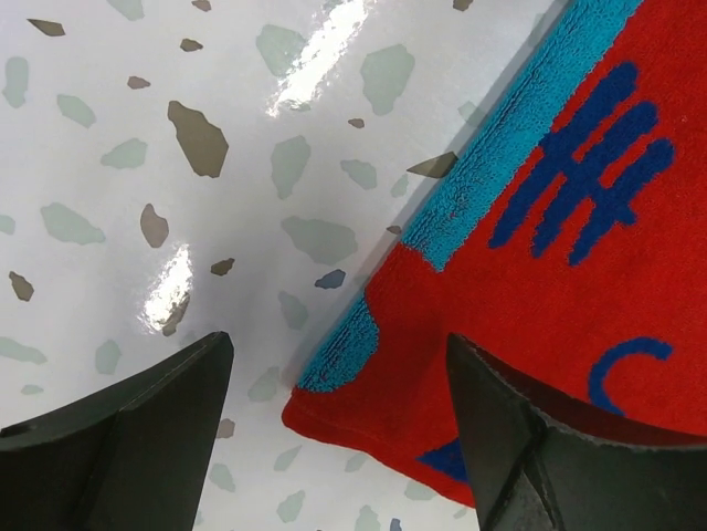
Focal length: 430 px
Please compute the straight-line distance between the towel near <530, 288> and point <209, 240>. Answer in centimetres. 11.7
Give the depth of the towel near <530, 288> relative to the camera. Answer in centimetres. 16.0
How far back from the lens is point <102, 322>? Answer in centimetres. 14.8
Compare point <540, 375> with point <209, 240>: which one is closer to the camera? point <209, 240>
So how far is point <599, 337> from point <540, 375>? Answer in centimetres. 2.7
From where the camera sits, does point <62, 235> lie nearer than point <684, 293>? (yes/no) Yes
